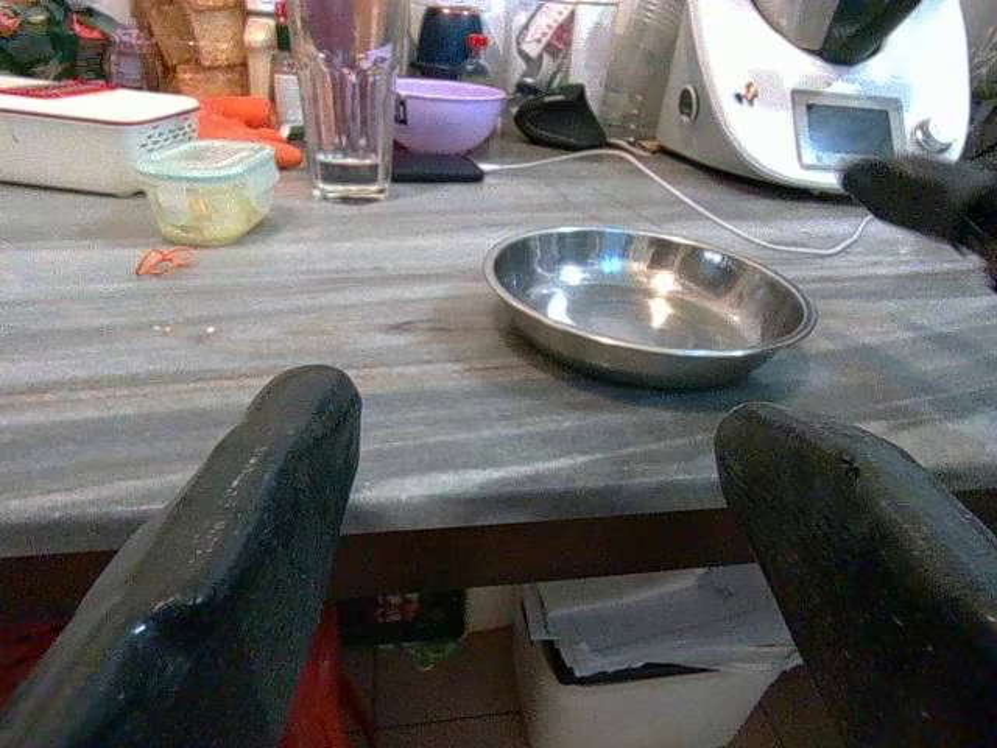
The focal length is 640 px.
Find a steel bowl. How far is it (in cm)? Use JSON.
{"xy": [634, 307], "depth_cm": 34.1}
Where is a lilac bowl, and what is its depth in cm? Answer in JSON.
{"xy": [441, 116], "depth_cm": 62.3}
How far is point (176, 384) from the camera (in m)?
0.25
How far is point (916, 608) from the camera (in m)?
0.06
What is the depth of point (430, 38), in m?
0.73
